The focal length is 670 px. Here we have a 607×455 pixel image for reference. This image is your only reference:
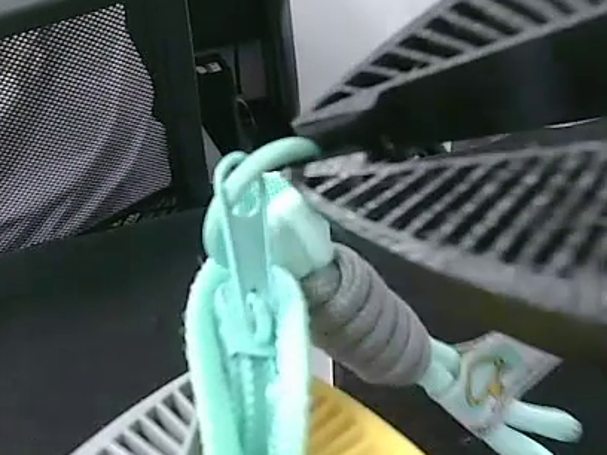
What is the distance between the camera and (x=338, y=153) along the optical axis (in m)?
0.111

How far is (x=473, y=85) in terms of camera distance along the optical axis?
0.098 m

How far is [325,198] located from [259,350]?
26mm

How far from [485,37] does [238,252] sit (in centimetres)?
4.7

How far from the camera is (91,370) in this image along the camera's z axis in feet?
1.348

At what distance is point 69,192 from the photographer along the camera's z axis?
2.094 ft

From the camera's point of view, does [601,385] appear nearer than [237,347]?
No

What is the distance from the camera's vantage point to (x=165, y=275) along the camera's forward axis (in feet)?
1.569

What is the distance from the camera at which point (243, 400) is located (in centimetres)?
10.2

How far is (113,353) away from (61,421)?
0.182ft

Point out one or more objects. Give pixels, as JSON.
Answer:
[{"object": "grey ribbed cord", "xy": [366, 323]}, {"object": "small mint charm", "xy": [500, 393]}]

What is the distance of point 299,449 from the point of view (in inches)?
3.73

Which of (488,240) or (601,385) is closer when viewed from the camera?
(488,240)

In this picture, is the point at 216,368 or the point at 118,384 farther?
the point at 118,384

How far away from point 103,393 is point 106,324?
0.197 ft

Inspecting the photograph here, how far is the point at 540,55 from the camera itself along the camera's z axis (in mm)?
93

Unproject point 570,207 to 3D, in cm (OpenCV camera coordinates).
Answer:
(3.0, -0.2, 7.7)

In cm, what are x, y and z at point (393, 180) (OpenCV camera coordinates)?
(1.3, -0.7, 9.9)
